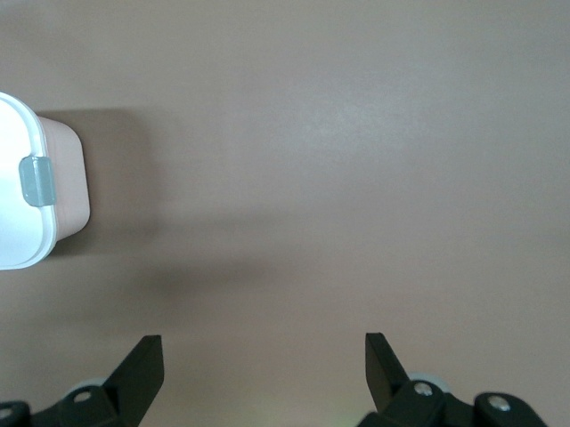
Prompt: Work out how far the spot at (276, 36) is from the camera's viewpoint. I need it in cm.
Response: 56.8cm

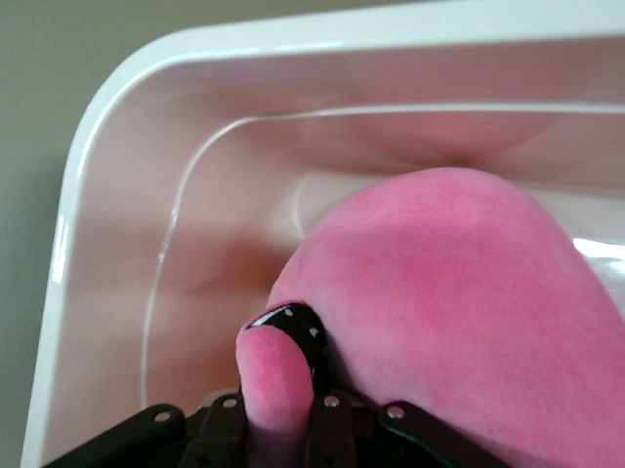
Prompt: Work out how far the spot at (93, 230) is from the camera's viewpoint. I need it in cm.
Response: 14.9cm

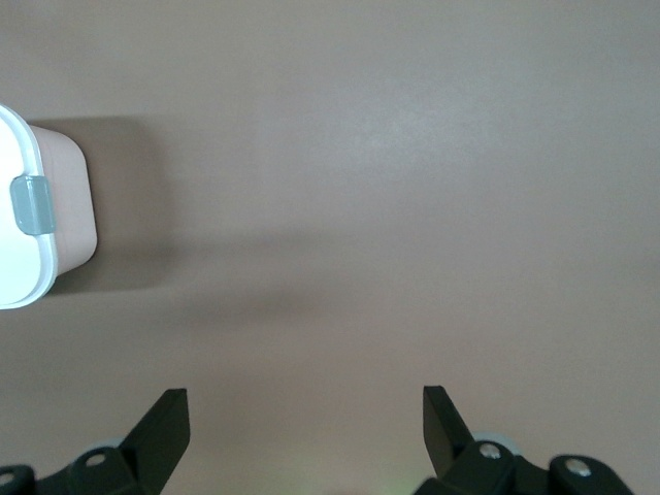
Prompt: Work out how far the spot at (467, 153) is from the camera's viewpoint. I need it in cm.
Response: 57.1cm

